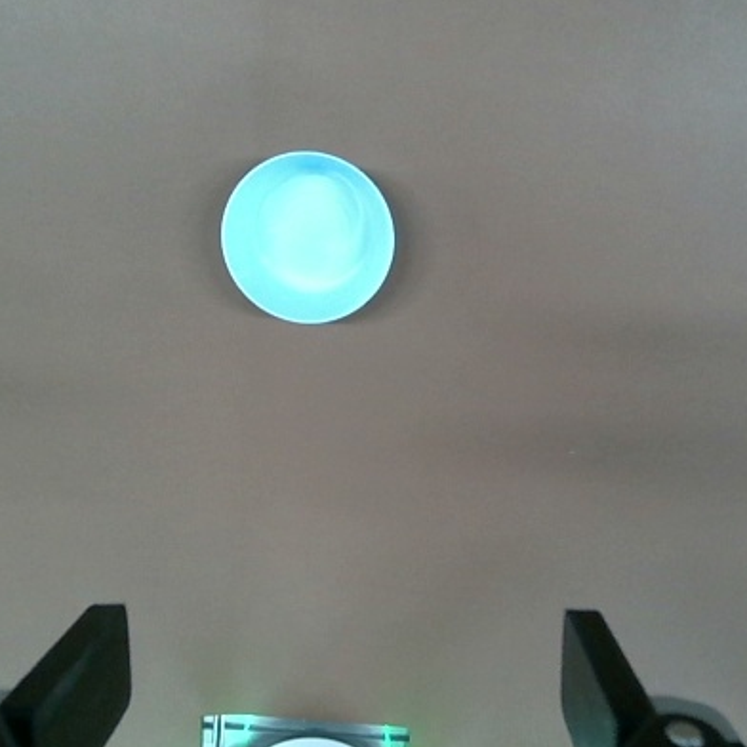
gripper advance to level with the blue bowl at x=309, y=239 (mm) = 405
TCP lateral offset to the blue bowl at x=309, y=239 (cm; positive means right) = -5
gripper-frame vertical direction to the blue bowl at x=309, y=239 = up
